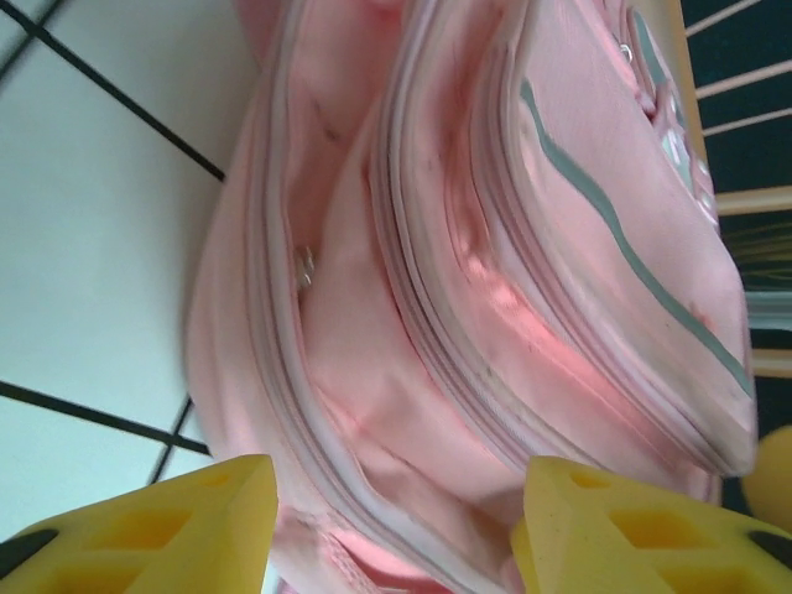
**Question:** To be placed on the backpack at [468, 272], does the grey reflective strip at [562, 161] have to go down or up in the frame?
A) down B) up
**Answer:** A)

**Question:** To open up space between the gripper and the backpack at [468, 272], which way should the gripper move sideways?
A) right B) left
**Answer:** B)

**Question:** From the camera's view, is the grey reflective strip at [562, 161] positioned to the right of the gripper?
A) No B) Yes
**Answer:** B)

